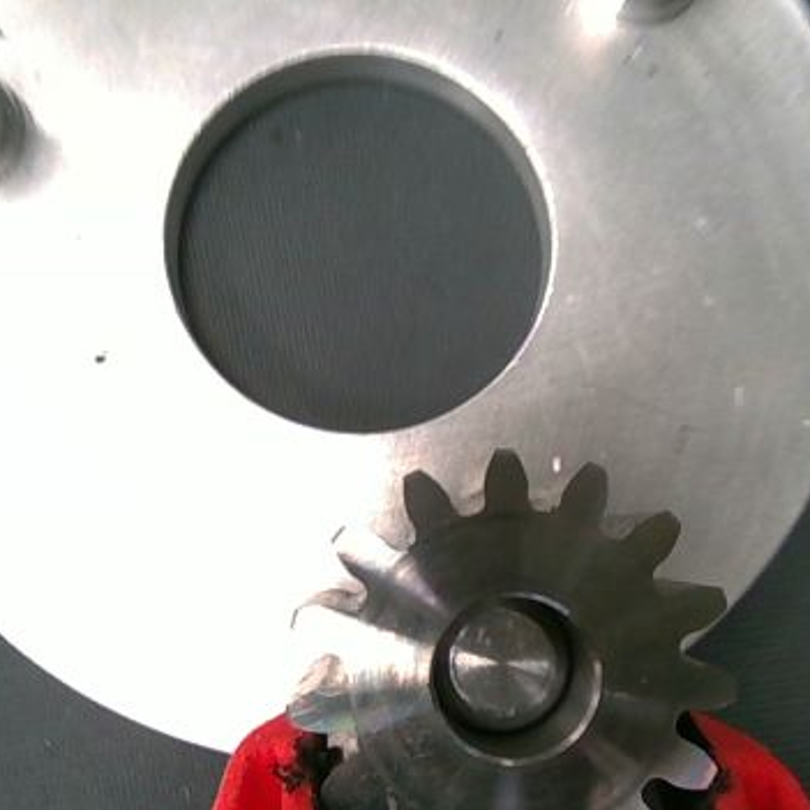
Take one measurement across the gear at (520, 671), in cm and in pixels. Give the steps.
Real size ≈ 3.9 cm
Edges: (388, 800), (675, 522)
Size in the image = √((675 - 388)² + (800 - 522)²) = 400 px
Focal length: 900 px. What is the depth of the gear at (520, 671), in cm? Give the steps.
Distance from the camera = focal length · real size / size in the image = 900 · 3.9 / 400 = 8.8 cm
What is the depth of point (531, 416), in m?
0.119
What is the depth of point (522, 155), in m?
0.120
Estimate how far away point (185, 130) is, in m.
0.116
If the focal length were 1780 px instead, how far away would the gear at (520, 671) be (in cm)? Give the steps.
Distance from the camera = focal length · real size / size in the image = 1780 · 3.9 / 400 = 17.4 cm
